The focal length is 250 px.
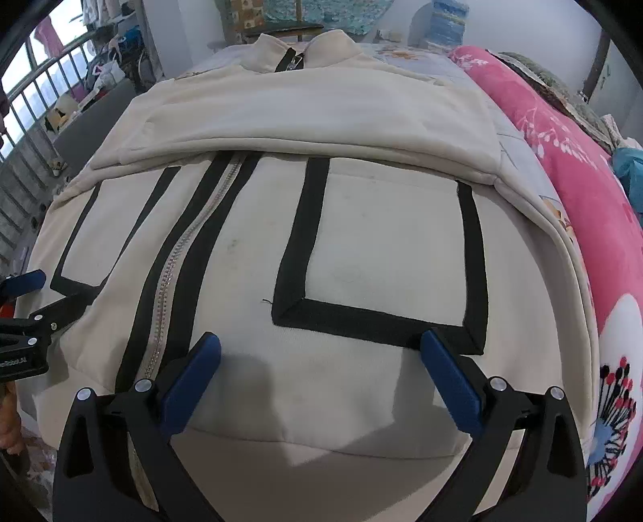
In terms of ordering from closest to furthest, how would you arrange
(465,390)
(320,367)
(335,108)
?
(465,390)
(320,367)
(335,108)

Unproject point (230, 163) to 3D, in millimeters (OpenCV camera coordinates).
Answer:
(-67, -79, 170)

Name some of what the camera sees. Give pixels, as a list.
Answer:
- pink flowered blanket [582,200]

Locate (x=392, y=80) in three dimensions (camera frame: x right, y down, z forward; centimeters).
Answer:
(8.5, -21.2, 21.6)

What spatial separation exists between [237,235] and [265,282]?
3.4 centimetres

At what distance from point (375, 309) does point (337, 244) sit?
0.134 feet

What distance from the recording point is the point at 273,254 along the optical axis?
0.132 meters

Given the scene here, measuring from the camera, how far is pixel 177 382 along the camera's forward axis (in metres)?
0.068

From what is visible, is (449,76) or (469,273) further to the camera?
(449,76)

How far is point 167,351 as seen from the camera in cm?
10.6

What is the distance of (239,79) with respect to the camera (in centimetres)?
23.2

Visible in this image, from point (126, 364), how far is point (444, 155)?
0.801 ft

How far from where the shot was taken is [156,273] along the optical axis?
12.4cm

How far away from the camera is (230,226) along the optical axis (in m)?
0.140

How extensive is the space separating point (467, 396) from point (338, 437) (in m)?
0.059

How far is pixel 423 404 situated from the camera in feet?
0.314

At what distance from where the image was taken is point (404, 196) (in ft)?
0.496

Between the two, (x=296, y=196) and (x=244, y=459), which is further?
(x=296, y=196)
